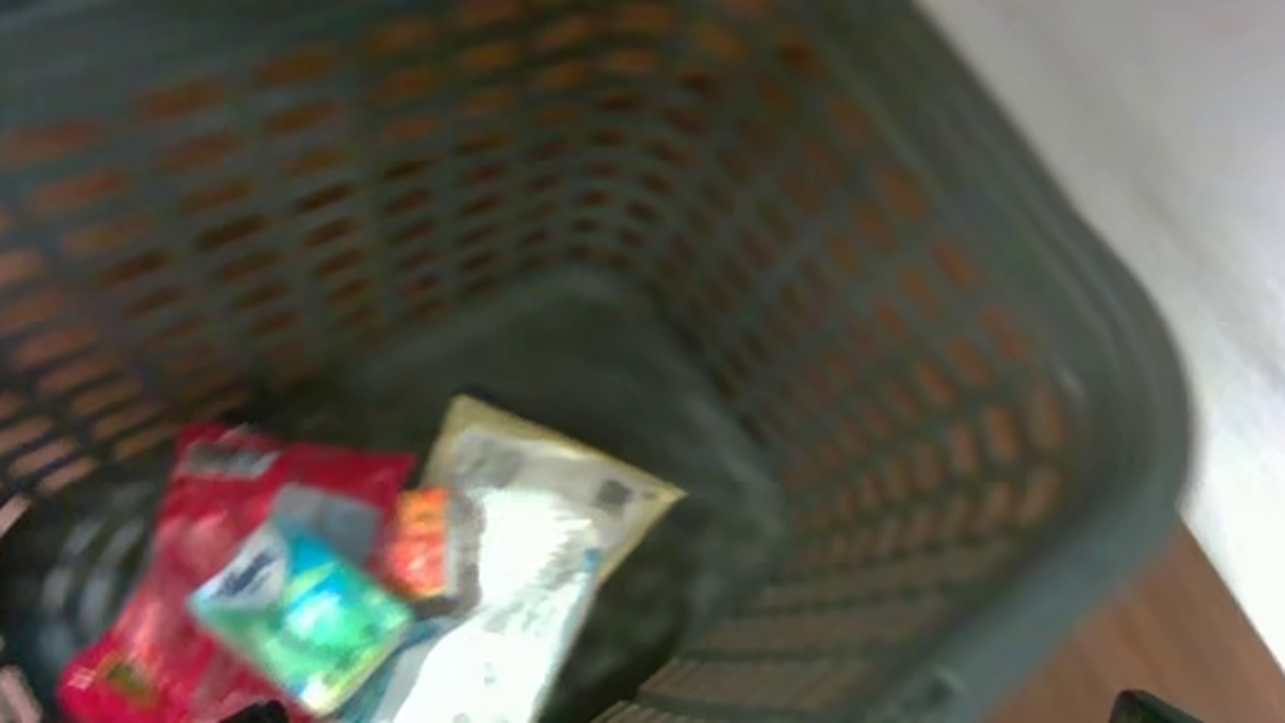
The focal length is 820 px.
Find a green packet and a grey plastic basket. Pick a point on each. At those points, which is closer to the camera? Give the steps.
Green packet: at (289, 603), depth: about 33.3 cm
Grey plastic basket: at (673, 222), depth: about 43.8 cm
Depths: 33.3 < 43.8
Answer: green packet
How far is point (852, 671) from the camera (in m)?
0.257
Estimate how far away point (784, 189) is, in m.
0.373
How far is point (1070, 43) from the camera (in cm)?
55.2
